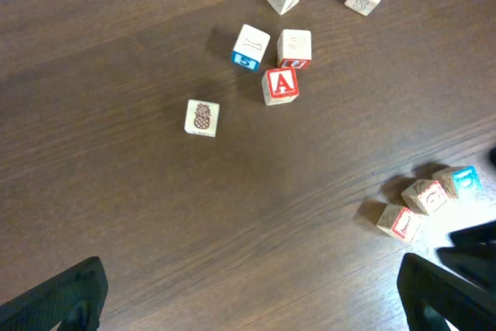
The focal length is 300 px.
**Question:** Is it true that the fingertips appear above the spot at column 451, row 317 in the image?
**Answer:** Yes

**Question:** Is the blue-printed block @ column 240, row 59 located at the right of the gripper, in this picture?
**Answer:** No

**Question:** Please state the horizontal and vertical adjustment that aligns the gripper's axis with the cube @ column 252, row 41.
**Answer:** Left by 0.3 cm; up by 5.2 cm

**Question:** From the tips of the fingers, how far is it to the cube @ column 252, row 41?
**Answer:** 25.9 cm

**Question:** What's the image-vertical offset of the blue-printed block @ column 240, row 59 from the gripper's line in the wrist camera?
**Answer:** Up by 3.5 cm

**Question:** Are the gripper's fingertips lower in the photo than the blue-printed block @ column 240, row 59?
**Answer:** Yes

